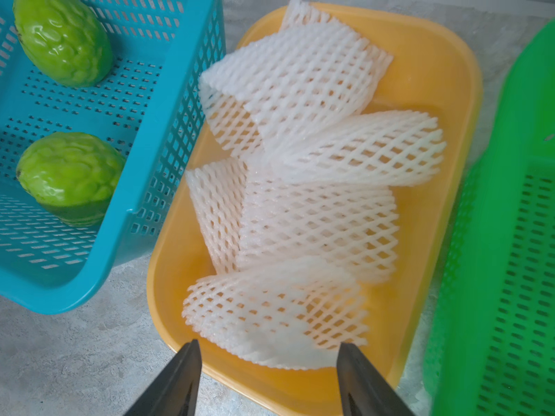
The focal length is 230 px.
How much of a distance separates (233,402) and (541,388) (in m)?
0.225

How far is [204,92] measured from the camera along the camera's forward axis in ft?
0.475

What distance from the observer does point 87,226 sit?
0.211 m

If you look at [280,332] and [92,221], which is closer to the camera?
[280,332]

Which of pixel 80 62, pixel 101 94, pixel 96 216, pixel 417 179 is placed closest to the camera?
pixel 417 179

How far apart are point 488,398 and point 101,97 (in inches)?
17.58

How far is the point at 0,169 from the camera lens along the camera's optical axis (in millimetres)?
274

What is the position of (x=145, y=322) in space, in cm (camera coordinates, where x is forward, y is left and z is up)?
(21.4, 12.8, -10.3)

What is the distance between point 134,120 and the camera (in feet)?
0.854

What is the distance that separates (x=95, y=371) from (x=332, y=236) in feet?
0.834

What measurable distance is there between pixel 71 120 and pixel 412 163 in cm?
35.7

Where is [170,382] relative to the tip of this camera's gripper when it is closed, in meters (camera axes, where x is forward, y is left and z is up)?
(-0.026, 0.029, 0.006)

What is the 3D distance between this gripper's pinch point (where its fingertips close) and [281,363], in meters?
0.053

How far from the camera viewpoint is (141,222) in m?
0.147

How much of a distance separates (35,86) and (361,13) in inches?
15.09

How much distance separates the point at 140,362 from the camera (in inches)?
8.13

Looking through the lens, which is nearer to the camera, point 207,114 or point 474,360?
point 474,360

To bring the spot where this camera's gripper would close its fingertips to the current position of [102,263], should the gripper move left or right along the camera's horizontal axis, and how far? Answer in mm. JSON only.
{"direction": "left", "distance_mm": 87}

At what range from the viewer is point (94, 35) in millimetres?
234

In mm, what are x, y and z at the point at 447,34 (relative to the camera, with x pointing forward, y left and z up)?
(157, -106, 101)

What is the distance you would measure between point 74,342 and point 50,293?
157 mm

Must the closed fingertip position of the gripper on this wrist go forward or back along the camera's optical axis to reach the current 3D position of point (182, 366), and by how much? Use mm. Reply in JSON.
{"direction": "back", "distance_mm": 18}

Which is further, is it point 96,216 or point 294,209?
point 96,216

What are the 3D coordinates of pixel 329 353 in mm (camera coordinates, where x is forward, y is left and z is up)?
(135, -30, -80)

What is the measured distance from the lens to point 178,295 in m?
0.166

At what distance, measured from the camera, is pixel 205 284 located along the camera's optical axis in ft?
0.483

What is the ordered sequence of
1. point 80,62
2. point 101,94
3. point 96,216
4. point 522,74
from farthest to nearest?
1. point 101,94
2. point 80,62
3. point 96,216
4. point 522,74
